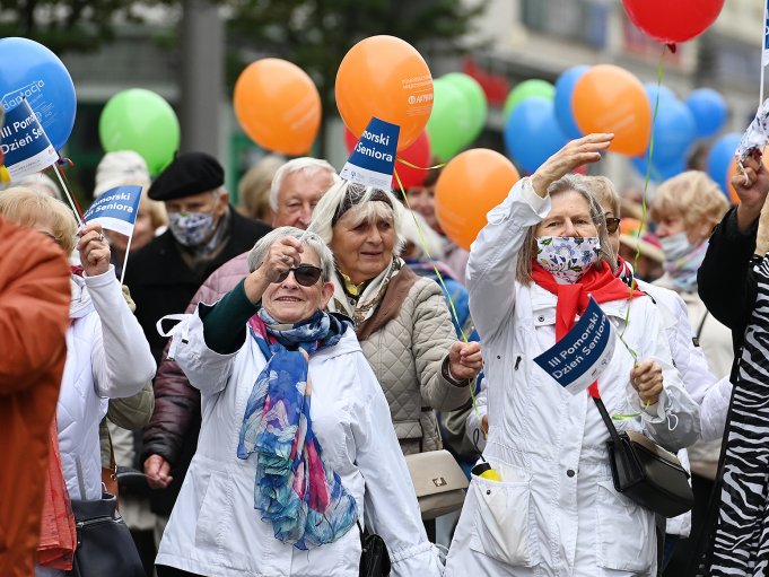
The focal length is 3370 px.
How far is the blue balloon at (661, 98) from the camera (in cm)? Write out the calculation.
Edges: (650, 105), (676, 96)
Actual size ≈ 20.4 cm
Size in the image = √((676 - 650)² + (105 - 96)²) = 28 px
Depth = focal length · actual size / size in the image = 3370 · 20.4 / 28 = 2455.3 cm
